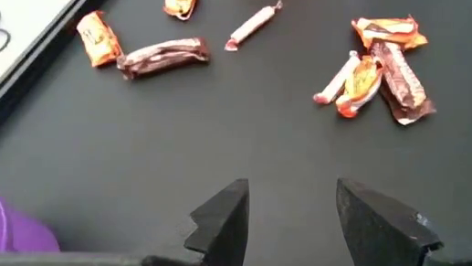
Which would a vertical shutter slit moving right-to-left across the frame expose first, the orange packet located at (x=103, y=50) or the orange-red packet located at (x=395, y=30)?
The orange-red packet.
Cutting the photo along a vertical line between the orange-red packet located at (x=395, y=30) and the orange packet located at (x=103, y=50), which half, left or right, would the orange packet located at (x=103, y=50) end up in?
Left.
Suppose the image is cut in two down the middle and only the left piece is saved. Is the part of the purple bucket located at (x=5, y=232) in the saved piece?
Yes.
